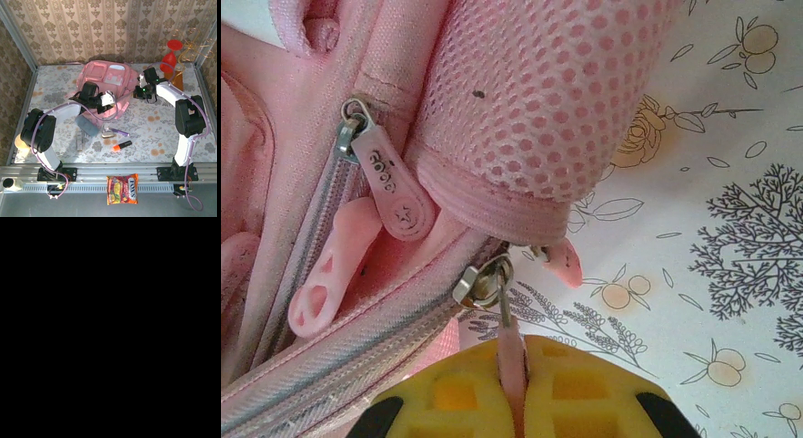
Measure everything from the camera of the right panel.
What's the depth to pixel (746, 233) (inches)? 5.0 inches
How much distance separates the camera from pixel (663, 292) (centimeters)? 14.2 centimeters
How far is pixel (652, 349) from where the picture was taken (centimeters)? 14.5 centimeters
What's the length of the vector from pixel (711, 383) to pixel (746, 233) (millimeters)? 59 millimeters
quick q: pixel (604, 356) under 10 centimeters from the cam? No
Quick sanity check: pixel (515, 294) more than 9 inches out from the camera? No
